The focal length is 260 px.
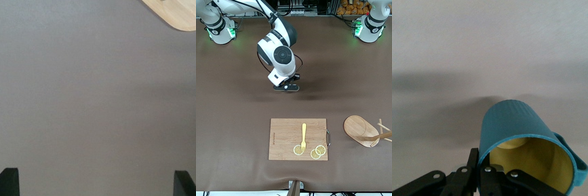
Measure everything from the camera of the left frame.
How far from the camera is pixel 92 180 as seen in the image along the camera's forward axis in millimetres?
692

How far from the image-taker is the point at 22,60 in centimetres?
61.5

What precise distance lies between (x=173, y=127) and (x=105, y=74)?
209mm

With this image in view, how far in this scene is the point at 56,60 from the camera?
607 millimetres

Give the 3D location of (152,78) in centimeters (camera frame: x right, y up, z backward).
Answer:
(12.6, 4.4, -60.0)

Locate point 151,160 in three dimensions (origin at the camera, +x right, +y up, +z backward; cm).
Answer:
(13.3, -15.6, -66.0)

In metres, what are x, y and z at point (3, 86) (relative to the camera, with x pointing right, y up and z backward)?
(-0.223, 0.028, -0.637)

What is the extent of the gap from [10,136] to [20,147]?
0.127 ft

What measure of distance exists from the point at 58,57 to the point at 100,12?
5.47 inches

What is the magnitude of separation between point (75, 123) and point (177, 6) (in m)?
0.36

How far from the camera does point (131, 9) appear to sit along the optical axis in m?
0.56

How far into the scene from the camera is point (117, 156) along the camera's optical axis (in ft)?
2.19

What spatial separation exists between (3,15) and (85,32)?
0.18 meters

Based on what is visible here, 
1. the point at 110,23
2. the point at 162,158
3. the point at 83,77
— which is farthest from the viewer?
the point at 162,158

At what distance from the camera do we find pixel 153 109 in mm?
621

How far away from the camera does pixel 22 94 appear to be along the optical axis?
63.9 cm

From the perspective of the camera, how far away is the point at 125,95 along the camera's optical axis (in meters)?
0.62

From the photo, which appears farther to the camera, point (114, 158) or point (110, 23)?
point (114, 158)

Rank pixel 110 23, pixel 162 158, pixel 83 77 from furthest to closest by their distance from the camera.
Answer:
pixel 162 158 > pixel 83 77 > pixel 110 23

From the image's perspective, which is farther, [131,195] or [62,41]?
[131,195]

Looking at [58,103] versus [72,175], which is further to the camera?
[72,175]

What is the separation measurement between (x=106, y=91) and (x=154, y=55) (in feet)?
0.46

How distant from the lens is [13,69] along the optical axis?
623 mm
